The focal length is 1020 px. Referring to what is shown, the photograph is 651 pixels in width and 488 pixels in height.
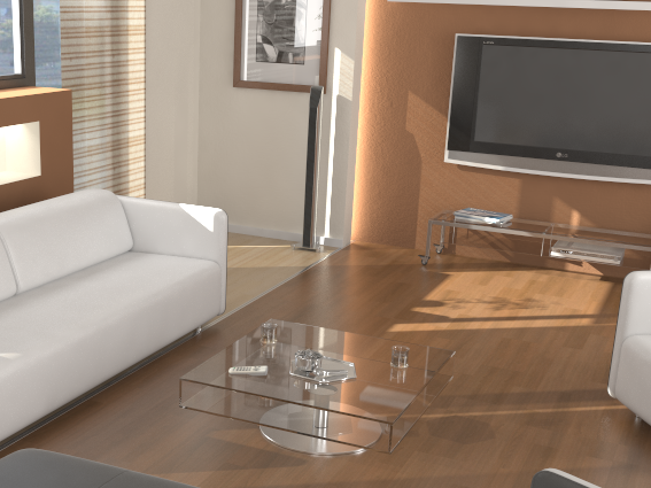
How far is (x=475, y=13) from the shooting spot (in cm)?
716

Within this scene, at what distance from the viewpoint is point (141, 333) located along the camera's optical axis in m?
4.81

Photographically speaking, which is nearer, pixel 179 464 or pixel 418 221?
pixel 179 464

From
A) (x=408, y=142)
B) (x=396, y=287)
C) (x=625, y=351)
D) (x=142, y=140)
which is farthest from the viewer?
(x=408, y=142)

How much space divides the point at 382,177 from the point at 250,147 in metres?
1.01

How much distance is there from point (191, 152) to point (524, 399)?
12.4ft

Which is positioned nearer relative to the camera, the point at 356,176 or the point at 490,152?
the point at 490,152

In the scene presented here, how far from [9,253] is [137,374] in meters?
0.85

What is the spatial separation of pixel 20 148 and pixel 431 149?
2990mm

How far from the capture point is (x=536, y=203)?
23.8 feet

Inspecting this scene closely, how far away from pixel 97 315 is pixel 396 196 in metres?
3.54

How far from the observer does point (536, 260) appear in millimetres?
7347

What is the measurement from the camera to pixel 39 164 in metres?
5.86

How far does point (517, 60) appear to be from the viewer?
703 centimetres

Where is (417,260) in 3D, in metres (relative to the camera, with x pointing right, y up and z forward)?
(0.65, -0.12, 7.34)

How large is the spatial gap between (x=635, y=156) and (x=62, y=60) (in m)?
3.71

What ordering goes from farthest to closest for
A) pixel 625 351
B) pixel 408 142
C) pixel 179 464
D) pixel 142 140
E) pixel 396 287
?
pixel 408 142
pixel 142 140
pixel 396 287
pixel 625 351
pixel 179 464

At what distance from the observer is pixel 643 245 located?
6.64 meters

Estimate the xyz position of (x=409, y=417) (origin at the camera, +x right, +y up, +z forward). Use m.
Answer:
(0.33, -0.67, 3.96)

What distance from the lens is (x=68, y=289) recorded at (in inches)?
193

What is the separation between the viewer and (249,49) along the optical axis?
7.54m

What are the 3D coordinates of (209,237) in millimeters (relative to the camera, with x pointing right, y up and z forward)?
(-635, 38, 5554)
